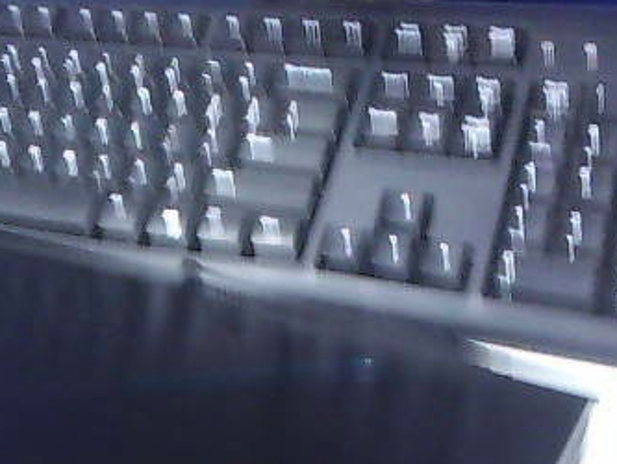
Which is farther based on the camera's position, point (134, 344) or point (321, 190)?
point (321, 190)

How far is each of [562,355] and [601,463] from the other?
44 millimetres

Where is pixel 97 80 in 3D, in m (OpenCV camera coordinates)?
(-0.100, -0.072, 0.398)

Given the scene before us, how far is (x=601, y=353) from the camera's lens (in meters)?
0.29

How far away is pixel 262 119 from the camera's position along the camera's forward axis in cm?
36.5

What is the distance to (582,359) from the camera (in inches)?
11.63

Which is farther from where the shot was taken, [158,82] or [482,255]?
[158,82]

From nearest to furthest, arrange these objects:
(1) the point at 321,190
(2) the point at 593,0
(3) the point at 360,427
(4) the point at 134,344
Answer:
(3) the point at 360,427, (4) the point at 134,344, (1) the point at 321,190, (2) the point at 593,0

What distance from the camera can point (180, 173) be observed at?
0.36 meters

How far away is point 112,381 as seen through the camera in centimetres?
27.9

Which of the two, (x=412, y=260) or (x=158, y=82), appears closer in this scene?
(x=412, y=260)

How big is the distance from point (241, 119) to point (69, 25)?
12.3 centimetres

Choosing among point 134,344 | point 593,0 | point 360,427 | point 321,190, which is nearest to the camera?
point 360,427

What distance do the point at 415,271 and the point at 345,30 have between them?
12.5 centimetres

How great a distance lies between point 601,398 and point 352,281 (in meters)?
0.09

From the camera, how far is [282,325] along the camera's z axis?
0.30m

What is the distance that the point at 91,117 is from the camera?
0.39m

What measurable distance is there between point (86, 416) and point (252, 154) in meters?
0.14

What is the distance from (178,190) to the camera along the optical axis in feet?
1.16

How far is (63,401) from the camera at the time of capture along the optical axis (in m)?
0.27

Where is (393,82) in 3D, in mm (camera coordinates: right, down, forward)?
(35, -62, 358)

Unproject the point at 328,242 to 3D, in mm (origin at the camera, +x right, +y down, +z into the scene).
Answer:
(8, 4, 326)

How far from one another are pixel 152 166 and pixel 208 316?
0.09m
